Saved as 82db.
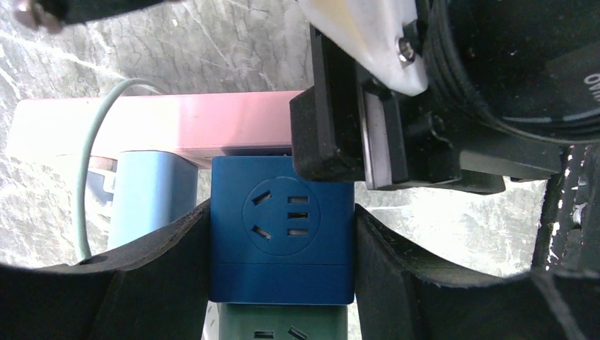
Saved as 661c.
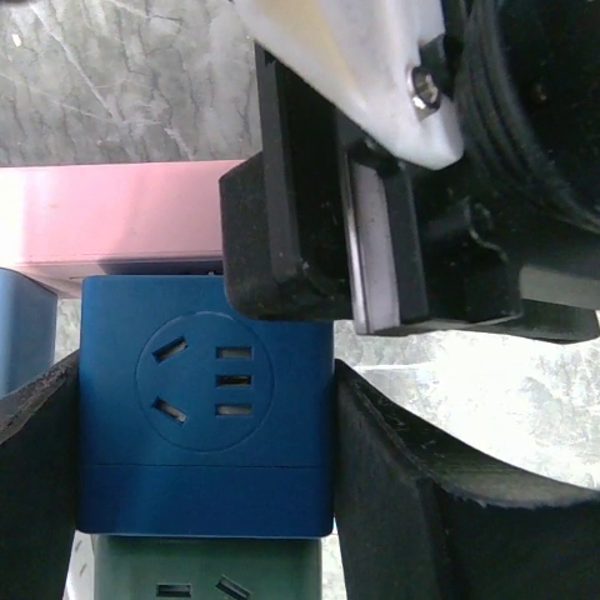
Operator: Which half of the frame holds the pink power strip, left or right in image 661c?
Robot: Left.
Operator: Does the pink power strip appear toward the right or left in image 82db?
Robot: Left.
